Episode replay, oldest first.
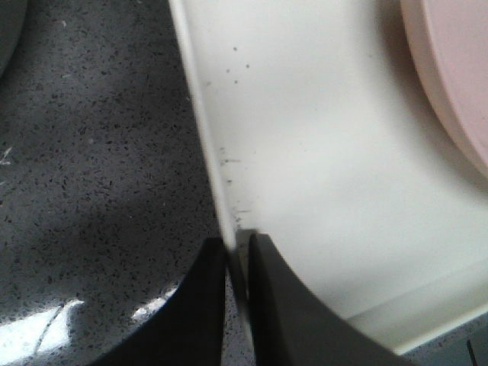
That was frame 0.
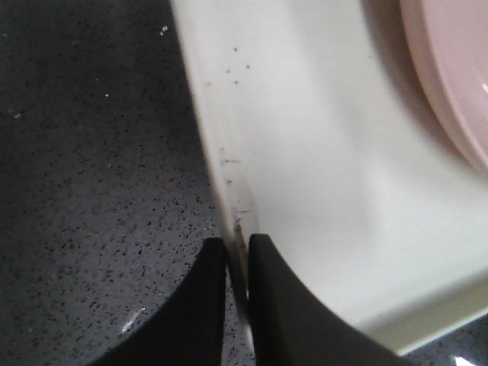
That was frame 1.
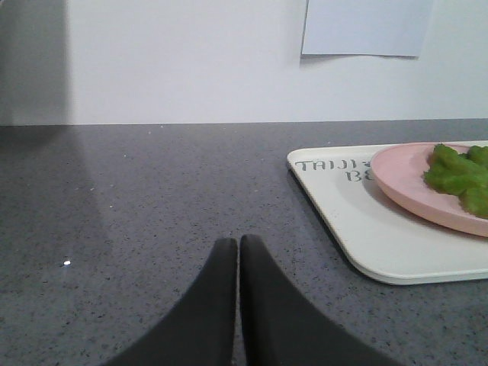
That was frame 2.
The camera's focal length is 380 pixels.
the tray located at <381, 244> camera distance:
32.5 cm
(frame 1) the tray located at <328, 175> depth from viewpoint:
13.3 cm
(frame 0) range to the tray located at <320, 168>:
13.2 cm
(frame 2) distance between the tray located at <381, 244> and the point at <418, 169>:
17.7 cm
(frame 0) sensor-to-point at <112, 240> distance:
21.9 cm
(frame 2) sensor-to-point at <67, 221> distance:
36.0 cm
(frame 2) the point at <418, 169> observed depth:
45.9 cm
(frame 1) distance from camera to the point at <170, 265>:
22.0 cm
